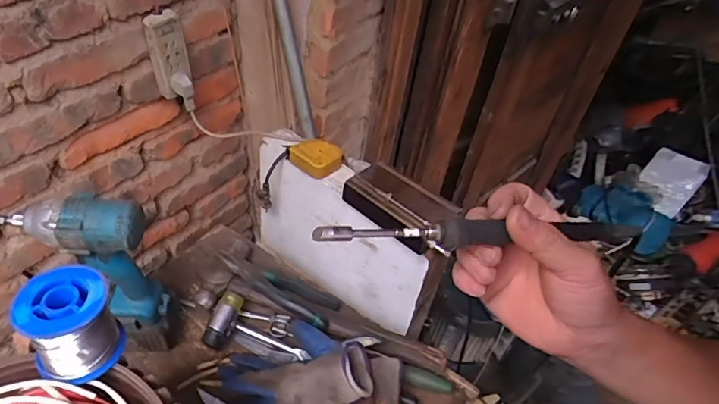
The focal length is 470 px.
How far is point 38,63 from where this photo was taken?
57.3 cm

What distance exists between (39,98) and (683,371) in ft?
2.49

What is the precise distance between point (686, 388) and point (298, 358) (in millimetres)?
397

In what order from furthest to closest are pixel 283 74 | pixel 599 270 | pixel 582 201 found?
pixel 582 201 → pixel 283 74 → pixel 599 270

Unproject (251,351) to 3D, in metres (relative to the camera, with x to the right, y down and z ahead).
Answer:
(-0.151, 0.205, 0.631)

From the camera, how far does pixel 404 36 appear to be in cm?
87.4

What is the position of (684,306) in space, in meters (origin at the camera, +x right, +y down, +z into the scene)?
(1.034, 0.338, 1.687)

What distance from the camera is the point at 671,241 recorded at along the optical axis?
1696mm

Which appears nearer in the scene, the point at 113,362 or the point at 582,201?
the point at 113,362

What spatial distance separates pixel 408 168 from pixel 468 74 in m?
0.25

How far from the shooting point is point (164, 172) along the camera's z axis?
856 mm

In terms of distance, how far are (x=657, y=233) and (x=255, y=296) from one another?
1473 mm

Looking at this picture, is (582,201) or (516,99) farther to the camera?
(582,201)

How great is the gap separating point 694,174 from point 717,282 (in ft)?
1.23

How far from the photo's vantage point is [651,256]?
5.557ft

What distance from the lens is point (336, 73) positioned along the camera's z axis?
2.808ft

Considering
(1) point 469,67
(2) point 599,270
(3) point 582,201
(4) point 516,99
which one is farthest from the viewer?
(3) point 582,201

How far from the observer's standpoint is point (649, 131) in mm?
1777

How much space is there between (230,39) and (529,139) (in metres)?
0.79

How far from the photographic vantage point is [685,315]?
1678 millimetres

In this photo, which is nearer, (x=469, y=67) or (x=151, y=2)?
(x=151, y=2)

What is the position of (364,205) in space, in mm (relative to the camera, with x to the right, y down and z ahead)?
(3, 5, 666)

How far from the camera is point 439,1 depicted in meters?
0.86
